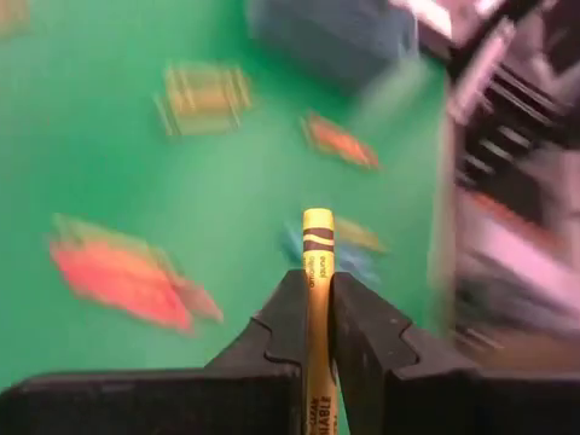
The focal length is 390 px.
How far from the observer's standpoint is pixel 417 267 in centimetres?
41.4

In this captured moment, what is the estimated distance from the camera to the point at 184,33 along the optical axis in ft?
1.378

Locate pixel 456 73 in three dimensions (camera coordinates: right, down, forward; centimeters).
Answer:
(26.8, -23.3, 63.4)

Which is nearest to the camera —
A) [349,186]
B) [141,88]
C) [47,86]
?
[47,86]

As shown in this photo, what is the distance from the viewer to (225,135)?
1.252ft

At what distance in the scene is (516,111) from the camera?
66.6 centimetres

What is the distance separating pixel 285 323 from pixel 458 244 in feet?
1.435

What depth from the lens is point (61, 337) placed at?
0.813 ft

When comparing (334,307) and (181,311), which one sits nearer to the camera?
(334,307)

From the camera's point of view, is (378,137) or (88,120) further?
(378,137)

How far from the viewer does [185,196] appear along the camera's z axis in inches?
13.12

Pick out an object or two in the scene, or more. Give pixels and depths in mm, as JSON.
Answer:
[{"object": "yellow crayon", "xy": [317, 247], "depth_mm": 105}]

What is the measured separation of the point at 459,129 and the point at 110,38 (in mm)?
473

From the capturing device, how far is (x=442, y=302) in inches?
16.00

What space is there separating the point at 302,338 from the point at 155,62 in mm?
387

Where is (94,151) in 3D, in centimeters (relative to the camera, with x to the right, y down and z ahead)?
(-15.9, -5.4, 31.5)

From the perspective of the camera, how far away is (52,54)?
0.338 meters

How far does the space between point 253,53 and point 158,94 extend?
0.139 metres
